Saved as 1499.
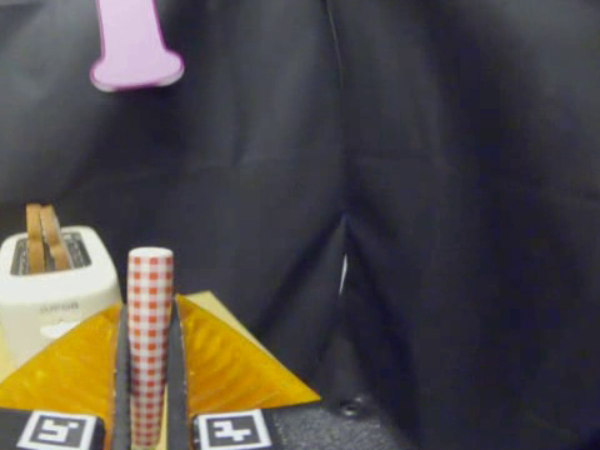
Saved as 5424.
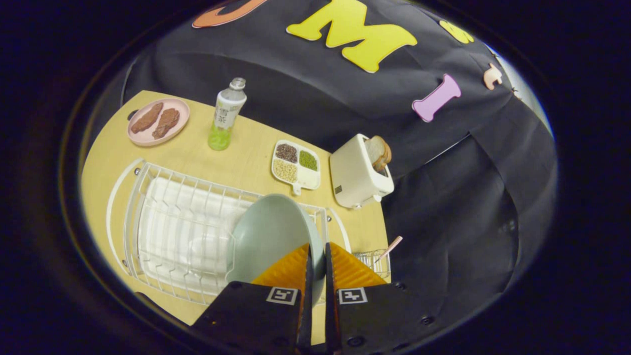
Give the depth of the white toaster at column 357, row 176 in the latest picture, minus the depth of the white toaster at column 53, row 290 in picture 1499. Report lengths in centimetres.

17.1cm

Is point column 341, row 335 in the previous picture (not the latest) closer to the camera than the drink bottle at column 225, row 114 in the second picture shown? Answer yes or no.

no

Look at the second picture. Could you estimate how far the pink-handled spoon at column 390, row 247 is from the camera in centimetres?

approx. 35.4cm

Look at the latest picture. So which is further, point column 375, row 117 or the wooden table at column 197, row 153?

point column 375, row 117

